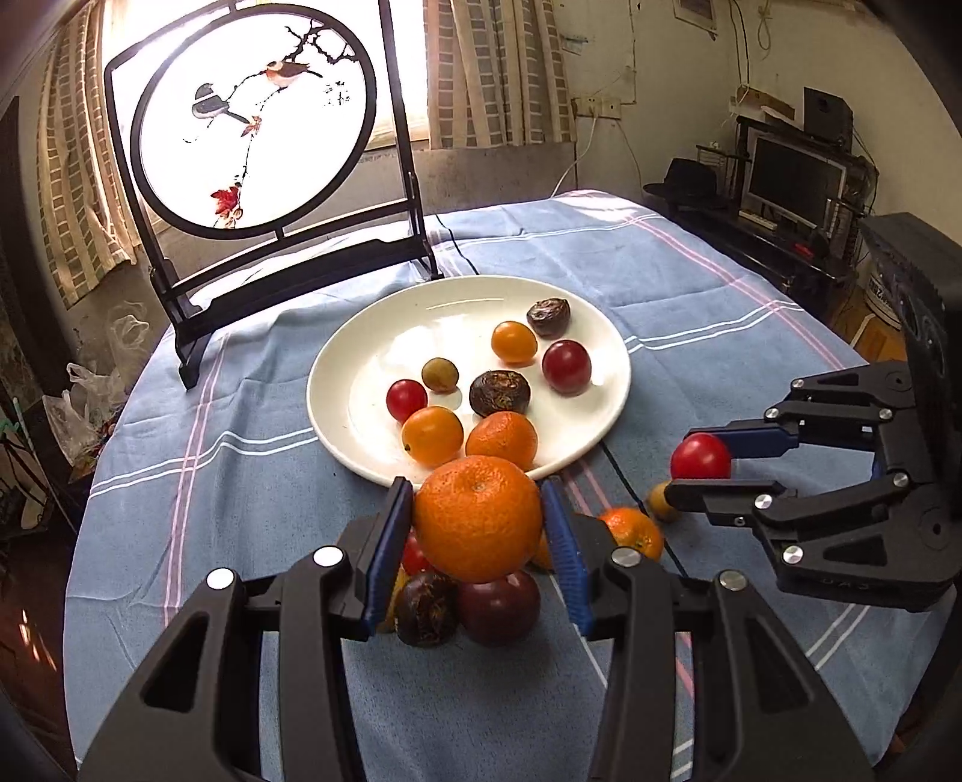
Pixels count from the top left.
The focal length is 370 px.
Q: If the photo were cut along a vertical line running between the red tomato near column 703, row 455 and the large orange mandarin near column 475, row 509, which piece would hold the red tomato near column 703, row 455, the right or left one?
A: right
Q: If we cropped this photo down to only its right half, would the red tomato near column 703, row 455 still be in it?
A: yes
